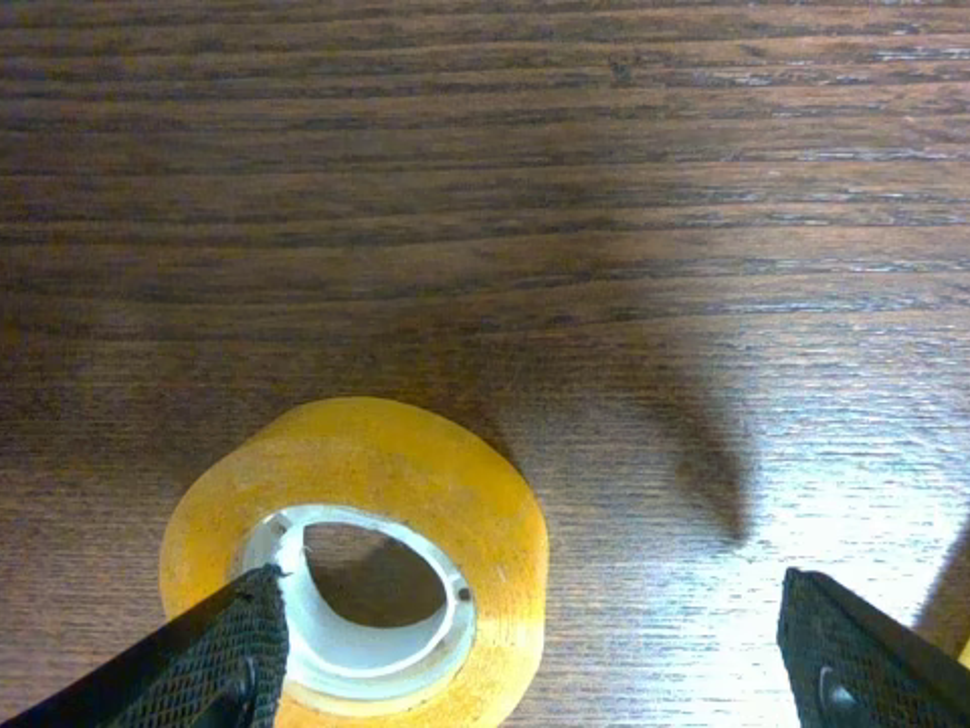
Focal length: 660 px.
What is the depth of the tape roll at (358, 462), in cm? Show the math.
True span ≈ 5.7 cm
Edges: (160, 563), (546, 563)
Apparent span = 546 - 160 = 386 px
Distance from the camera = focal length · true span / apparent span = 660 · 5.7 / 386 = 9.7 cm
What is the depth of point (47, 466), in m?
0.11
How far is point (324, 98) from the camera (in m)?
0.10
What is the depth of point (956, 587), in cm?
10.9
